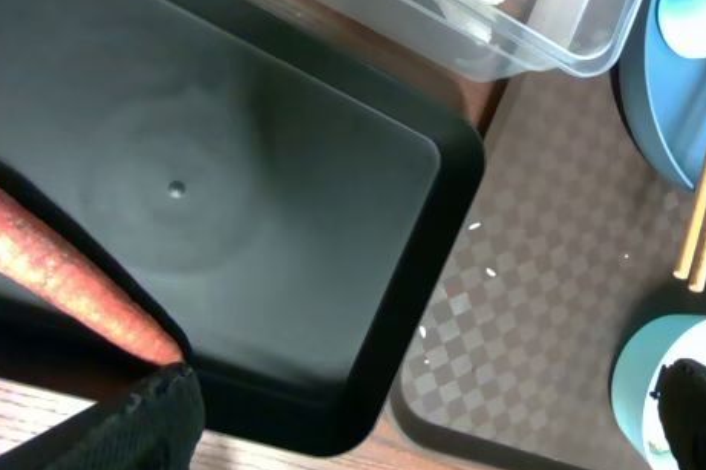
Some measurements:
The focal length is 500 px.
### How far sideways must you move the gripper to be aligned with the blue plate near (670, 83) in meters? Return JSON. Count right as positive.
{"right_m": 0.170}

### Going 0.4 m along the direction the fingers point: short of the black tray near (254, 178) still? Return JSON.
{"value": false}

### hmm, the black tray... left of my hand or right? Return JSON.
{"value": "left"}

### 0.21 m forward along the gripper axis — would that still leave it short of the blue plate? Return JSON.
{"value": true}

